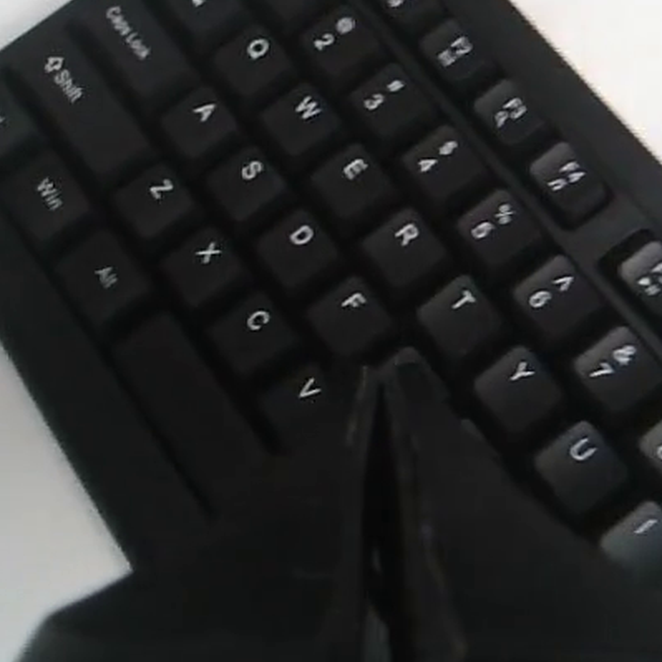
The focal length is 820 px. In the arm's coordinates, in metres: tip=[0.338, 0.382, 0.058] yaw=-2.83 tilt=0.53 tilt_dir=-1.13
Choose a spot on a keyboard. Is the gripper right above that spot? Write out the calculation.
Keyboard: at (302, 171)
Spot straight below the gripper: (386, 441)
Offset right in the image ≈ -0.020 m
Offset up in the image ≈ 0.059 m
Image right, in the arm's axes = (cos(yaw), sin(yaw)) = (cos(-2.83), sin(-2.83)) = (-0.952, -0.307)
Image up, in the arm's axes = (-sin(yaw), cos(yaw)) = (0.307, -0.952)
Move = offset right × image right + offset up × image up = -0.020 × (-0.952, -0.307) + 0.059 × (0.307, -0.952) = (0.037, -0.050) m
Target = tip + move = (0.338, 0.382) + (0.037, -0.050) = (0.375, 0.332) m
Distance to move = √(0.037² + (-0.050)²) = 0.062 m
Lined up (within 0.02 m)? 0.062 ≥ 0.02, so no
